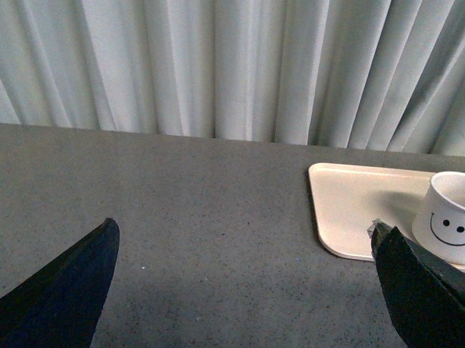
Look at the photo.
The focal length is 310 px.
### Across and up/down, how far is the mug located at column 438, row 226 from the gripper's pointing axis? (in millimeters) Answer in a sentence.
Move the gripper 270 millimetres to the right and 189 millimetres down.

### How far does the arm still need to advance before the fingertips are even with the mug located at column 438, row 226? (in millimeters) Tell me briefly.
Close to 217 millimetres.

